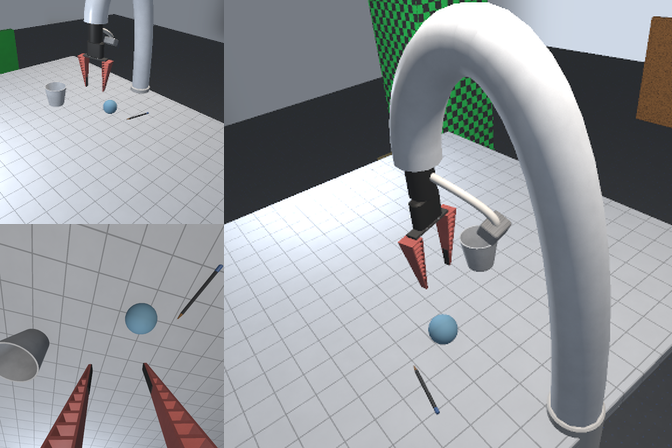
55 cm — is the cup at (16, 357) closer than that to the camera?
yep
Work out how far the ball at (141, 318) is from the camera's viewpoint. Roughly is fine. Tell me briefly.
Approximately 21 cm.
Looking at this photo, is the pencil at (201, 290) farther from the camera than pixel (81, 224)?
yep
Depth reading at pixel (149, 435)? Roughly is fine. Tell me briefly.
48 cm from the camera.
